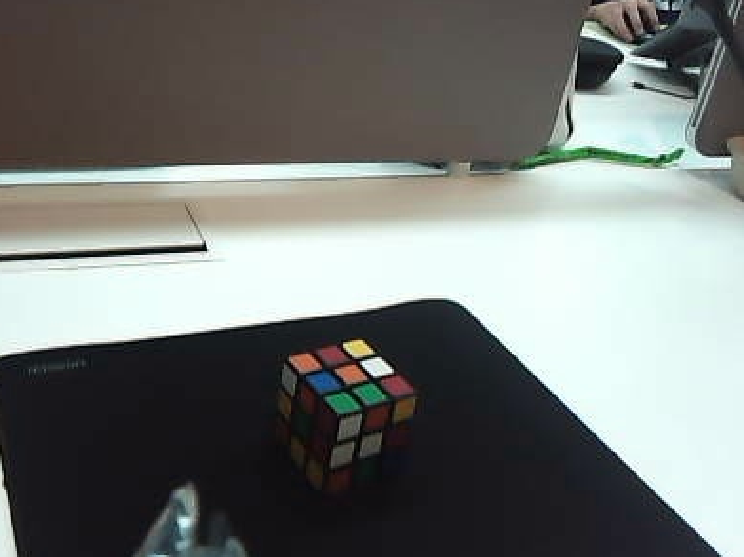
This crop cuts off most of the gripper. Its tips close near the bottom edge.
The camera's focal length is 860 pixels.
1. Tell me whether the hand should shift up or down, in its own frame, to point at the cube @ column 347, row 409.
down
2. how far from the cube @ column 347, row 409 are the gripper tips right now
around 38.0 centimetres
